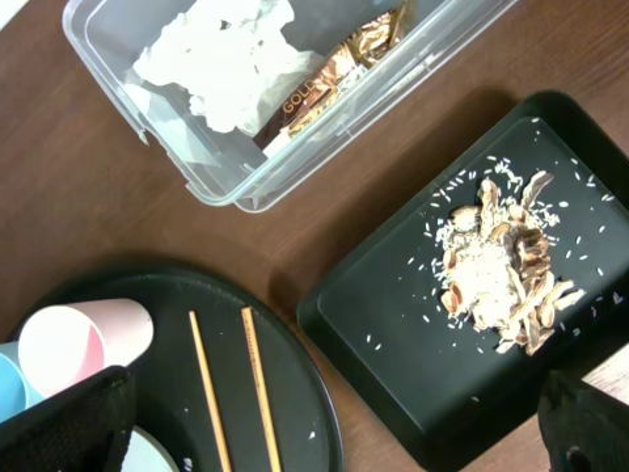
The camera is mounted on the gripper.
Q1. Give the depth of point 389,304 relative to the camera. Round it.
A1. 37cm

Q2. At what distance from the camera does point 461,278 appear? Round it.
A2. 36cm

Q3. I want to know how far point 515,199 is from the camera. Round it.
A3. 35cm

Q4. From the camera, how far is point 452,383? Round it.
A4. 36cm

Q5. What's the distance from my viewpoint to point 393,24? Round it.
A5. 34cm

Q6. What's the z-distance of point 362,93 from the camera? Round it.
A6. 32cm

Q7. In the actual world, point 362,93 is how far from point 461,278? Round it.
A7. 17cm

Q8. What's the distance to point 511,173 from the camera position? Round it.
A8. 35cm

